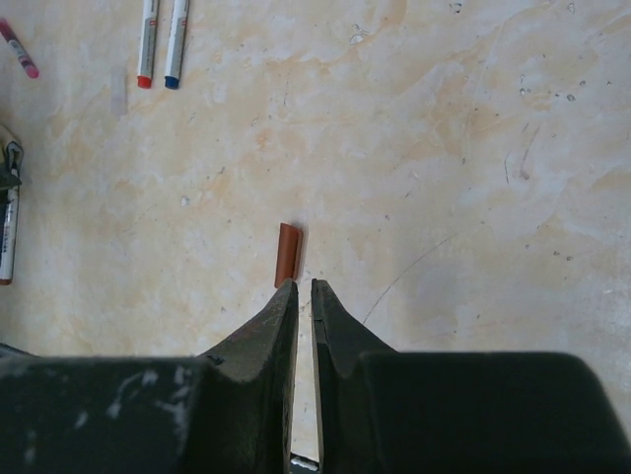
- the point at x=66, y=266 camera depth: 38 centimetres
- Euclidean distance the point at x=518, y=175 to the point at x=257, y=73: 18 centimetres
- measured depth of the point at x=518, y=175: 19 centimetres
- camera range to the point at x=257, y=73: 27 centimetres
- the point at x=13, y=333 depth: 43 centimetres
